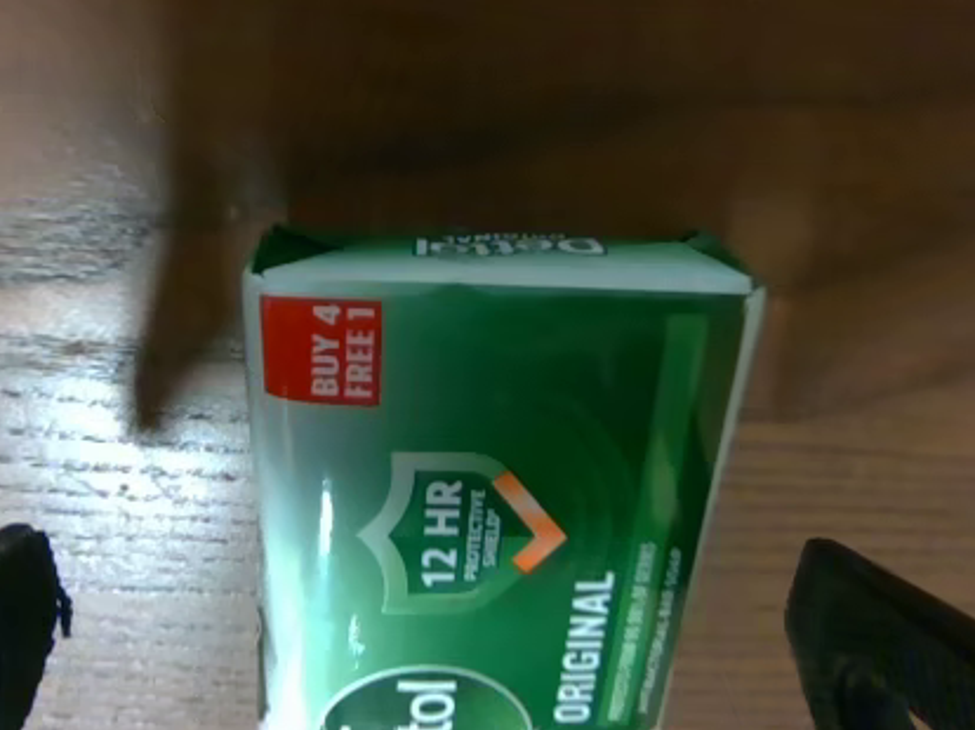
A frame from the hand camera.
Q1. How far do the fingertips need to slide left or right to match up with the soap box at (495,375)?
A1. right: 0.9 cm

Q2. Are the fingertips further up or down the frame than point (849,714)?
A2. up

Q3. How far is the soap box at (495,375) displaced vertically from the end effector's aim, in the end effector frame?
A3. up: 3.2 cm

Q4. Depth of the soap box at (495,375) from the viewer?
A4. about 8.0 cm

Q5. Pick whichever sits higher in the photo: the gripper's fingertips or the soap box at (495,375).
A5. the soap box at (495,375)

